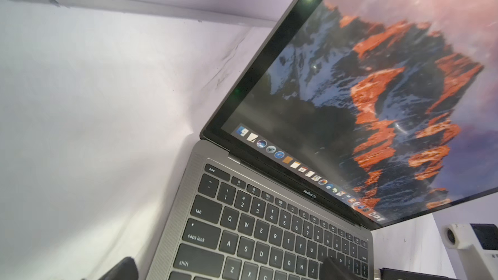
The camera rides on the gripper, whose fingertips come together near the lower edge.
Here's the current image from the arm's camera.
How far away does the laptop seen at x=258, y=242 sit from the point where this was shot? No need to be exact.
18 cm
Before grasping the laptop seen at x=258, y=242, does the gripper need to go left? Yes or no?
no
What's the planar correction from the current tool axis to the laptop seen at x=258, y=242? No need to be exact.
right: 3 cm; down: 6 cm
